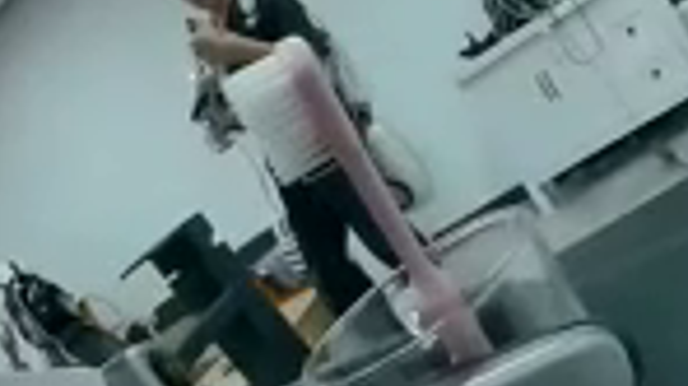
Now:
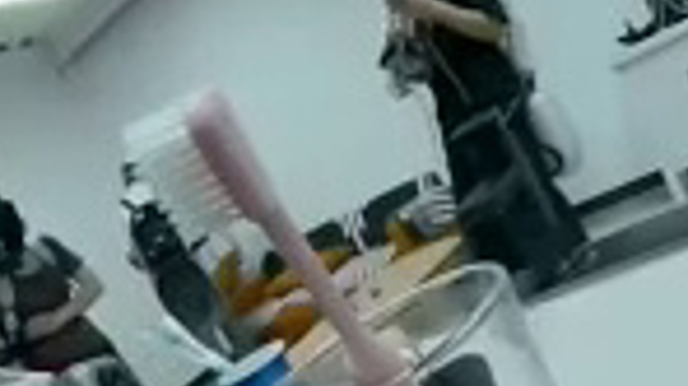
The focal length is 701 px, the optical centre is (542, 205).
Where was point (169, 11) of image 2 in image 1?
out of view
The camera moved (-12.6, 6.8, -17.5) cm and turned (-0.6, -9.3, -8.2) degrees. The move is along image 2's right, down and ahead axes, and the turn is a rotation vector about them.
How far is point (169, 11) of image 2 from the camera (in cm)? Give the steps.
Match in image 1: out of view, so can't triangulate
Depth ≈ 428.3 cm
